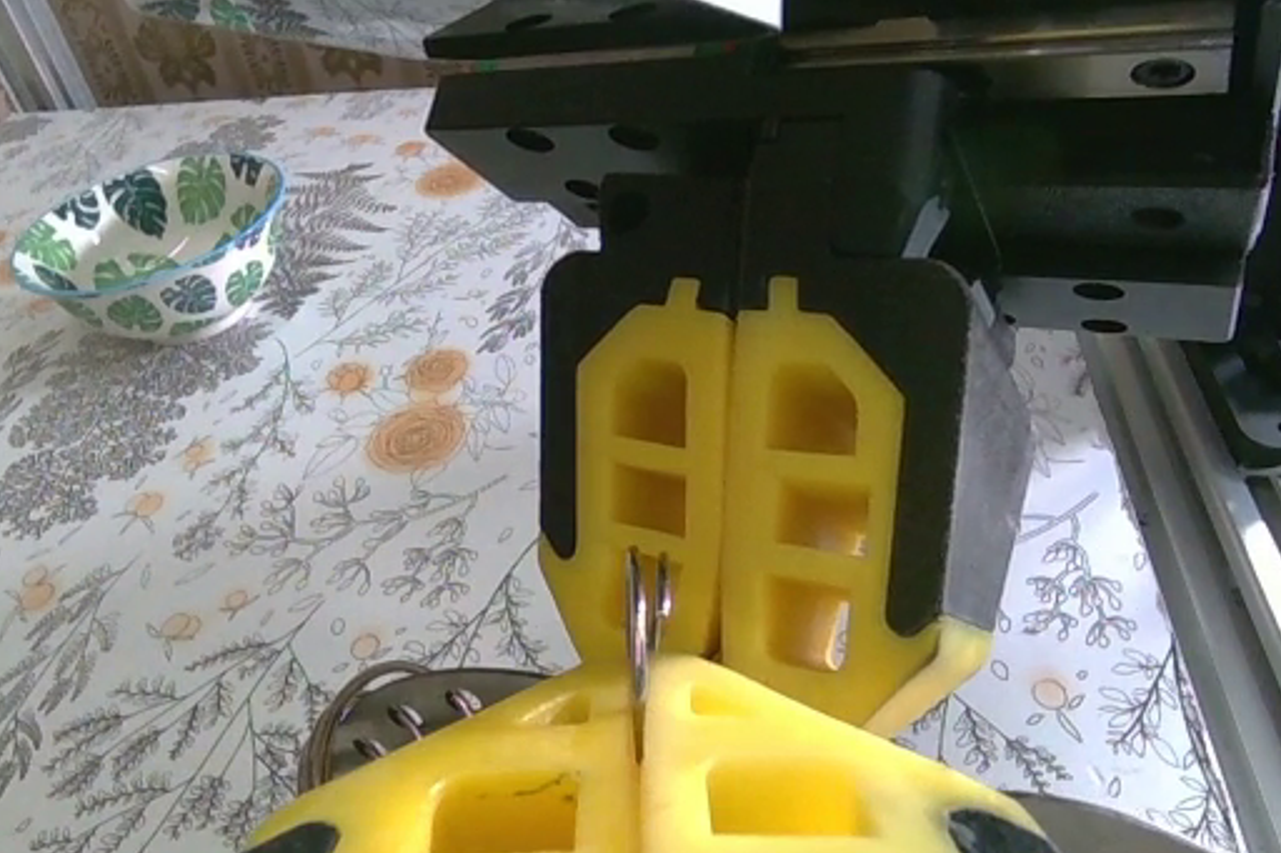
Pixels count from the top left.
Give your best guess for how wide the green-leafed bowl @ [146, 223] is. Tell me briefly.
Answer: 11.8cm
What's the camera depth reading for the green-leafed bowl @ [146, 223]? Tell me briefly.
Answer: The camera is 49.0cm from the green-leafed bowl @ [146, 223].
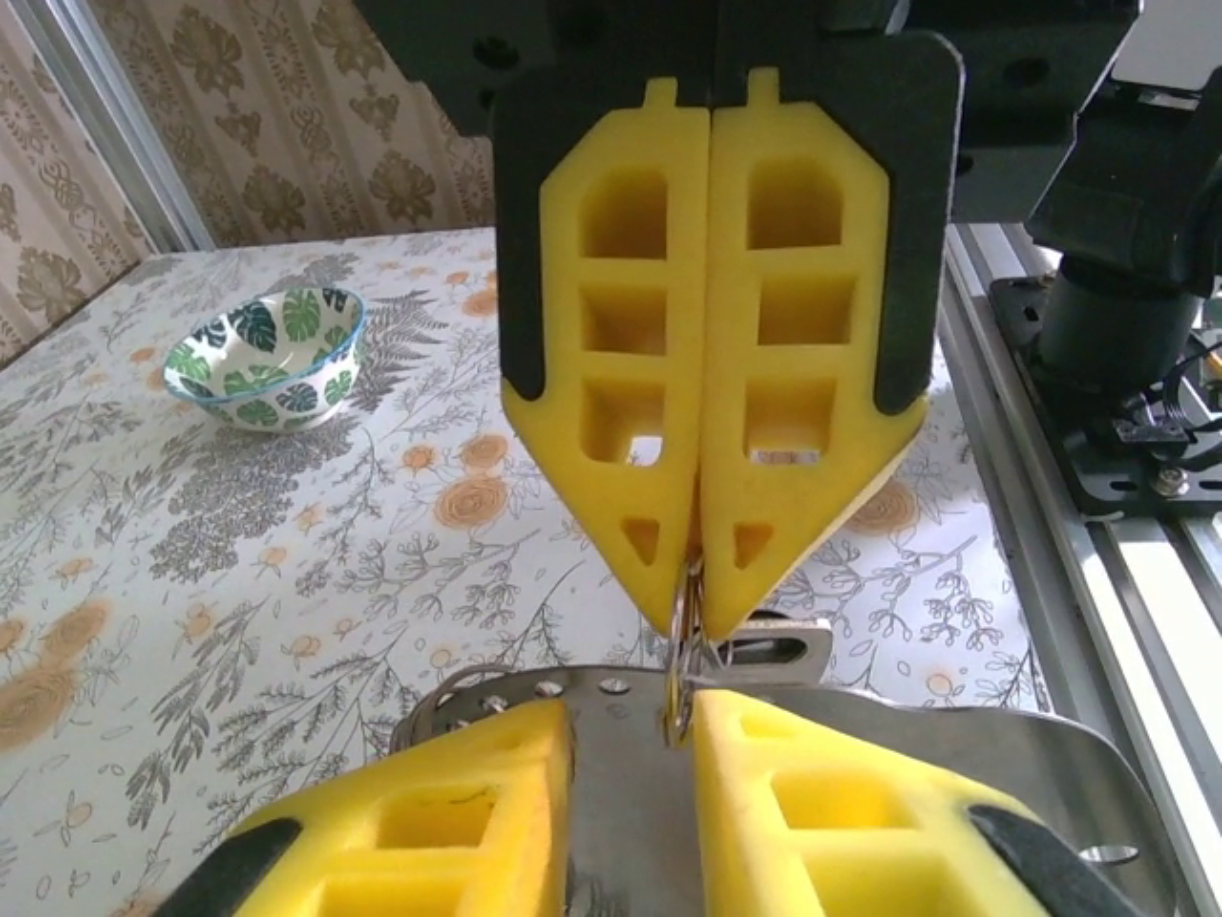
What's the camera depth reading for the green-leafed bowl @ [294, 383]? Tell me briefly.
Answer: The camera is 41.6cm from the green-leafed bowl @ [294, 383].
